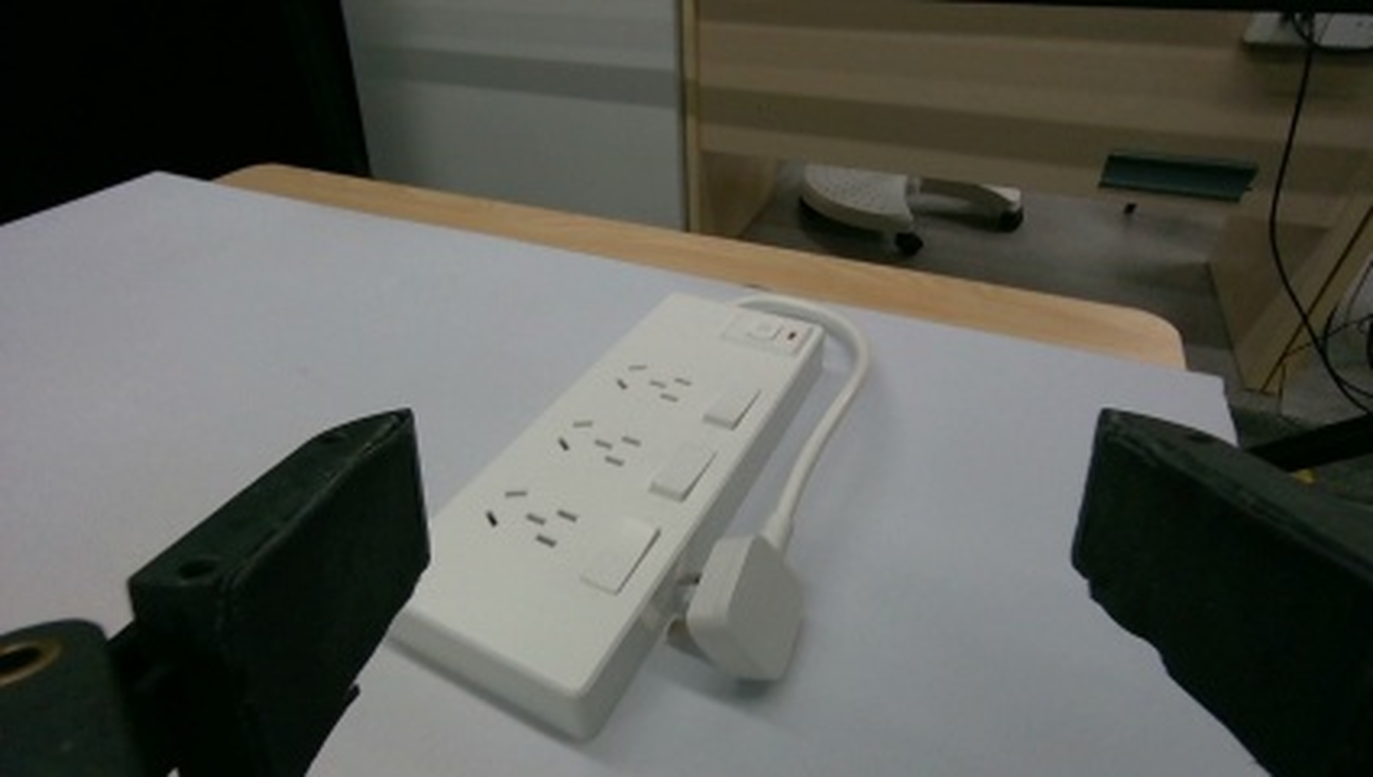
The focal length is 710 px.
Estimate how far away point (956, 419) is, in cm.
32.4
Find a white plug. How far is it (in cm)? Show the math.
Position in the image: (746, 603)
Endpoints: (743, 539), (743, 678)
Size in the image = 678 - 539 = 139 px
Physical size ≈ 4.1 cm
Distance = focal length × physical size / size in the image = 710 × 4.1 / 139 = 20.9 cm
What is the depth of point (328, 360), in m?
0.373
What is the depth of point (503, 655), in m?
0.206
